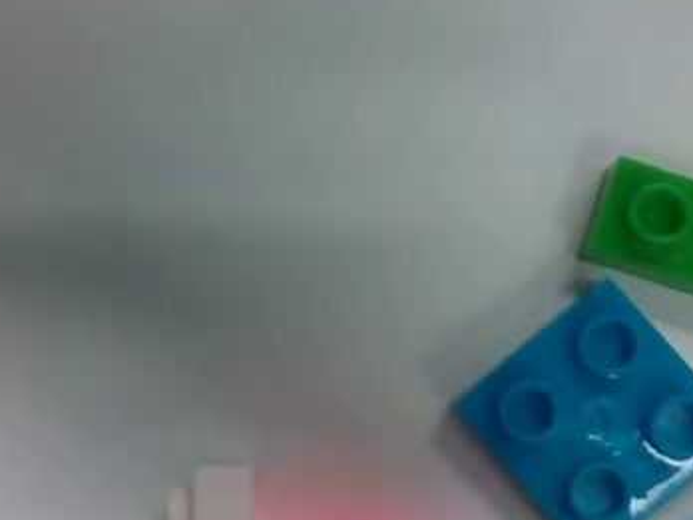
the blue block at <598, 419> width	0.03 metres
